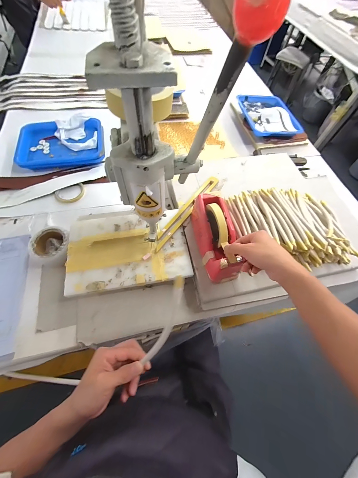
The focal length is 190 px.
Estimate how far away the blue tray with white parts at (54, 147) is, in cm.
70.5
